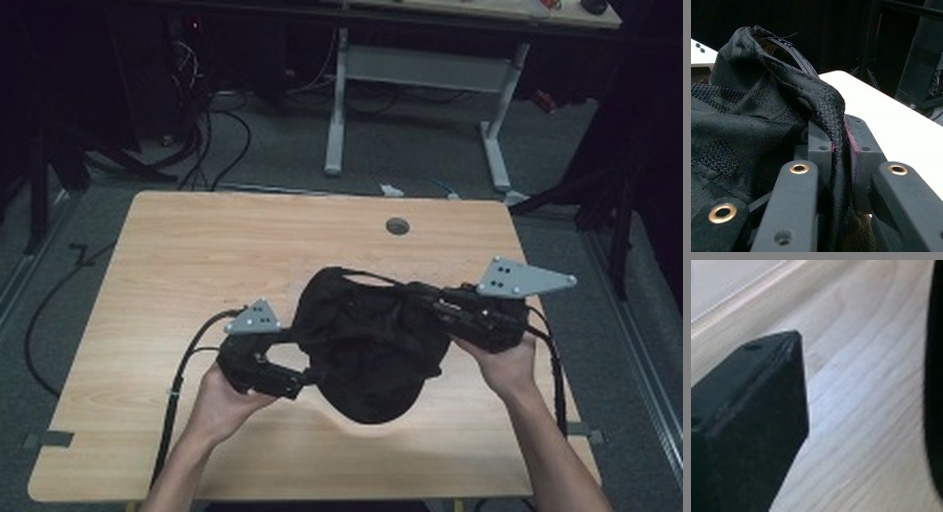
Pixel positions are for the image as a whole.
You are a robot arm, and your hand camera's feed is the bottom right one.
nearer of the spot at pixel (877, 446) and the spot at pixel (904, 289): the spot at pixel (877, 446)
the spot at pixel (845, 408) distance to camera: 23 centimeters
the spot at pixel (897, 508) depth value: 21 centimeters
